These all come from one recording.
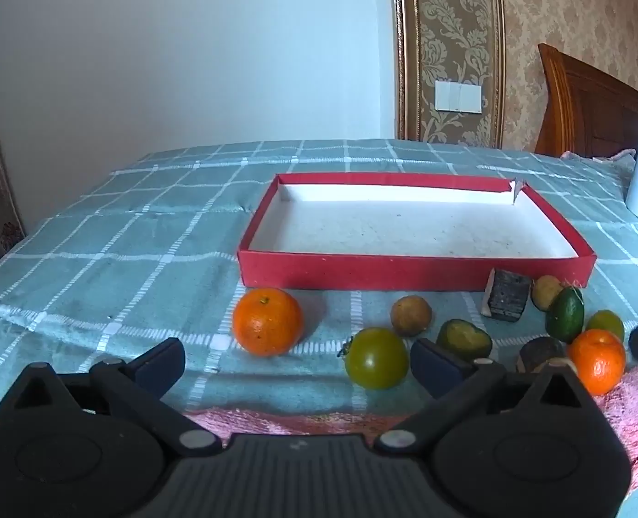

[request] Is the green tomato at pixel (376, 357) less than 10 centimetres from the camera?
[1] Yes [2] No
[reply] [2]
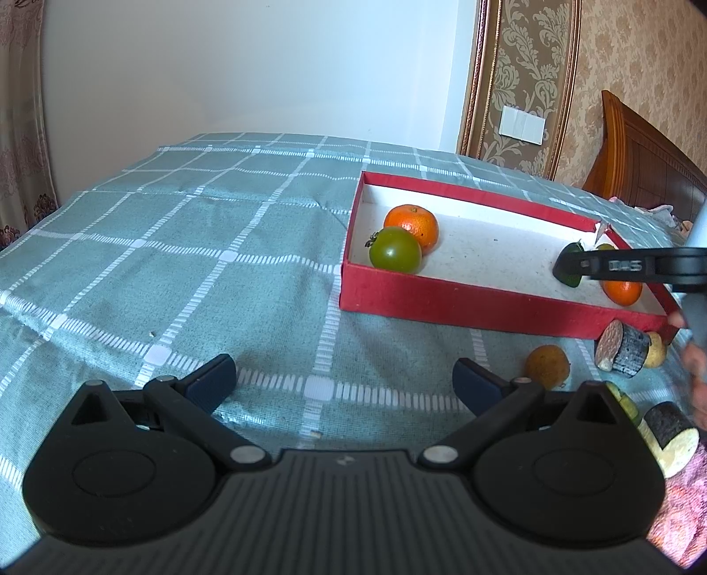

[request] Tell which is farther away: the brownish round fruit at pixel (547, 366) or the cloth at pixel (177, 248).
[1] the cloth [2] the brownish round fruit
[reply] [1]
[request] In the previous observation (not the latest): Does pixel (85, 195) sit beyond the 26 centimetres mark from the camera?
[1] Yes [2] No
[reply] [1]
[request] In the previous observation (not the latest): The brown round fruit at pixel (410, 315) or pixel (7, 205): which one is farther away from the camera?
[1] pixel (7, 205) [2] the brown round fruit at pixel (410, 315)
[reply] [1]
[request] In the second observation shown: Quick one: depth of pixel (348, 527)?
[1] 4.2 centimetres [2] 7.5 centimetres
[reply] [1]
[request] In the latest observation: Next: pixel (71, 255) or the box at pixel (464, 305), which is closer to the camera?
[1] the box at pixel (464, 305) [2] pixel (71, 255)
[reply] [1]
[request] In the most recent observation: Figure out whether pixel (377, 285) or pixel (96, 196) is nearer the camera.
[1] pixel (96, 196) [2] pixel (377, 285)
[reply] [2]
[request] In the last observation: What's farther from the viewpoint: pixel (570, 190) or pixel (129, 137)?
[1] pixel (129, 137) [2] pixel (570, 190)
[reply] [1]
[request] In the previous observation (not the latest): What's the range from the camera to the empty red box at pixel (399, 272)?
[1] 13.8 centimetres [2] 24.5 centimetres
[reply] [2]
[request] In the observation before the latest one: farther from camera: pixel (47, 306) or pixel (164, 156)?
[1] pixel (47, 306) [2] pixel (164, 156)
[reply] [2]
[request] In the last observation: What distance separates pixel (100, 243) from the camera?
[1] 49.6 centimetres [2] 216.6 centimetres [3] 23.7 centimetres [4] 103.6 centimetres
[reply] [3]
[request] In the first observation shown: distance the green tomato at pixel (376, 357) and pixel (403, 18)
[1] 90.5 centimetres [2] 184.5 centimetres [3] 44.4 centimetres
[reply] [1]
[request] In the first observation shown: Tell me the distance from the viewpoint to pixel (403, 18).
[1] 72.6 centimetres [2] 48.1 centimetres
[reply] [1]
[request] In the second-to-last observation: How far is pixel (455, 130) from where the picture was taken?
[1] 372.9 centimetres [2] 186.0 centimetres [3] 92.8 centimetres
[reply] [3]
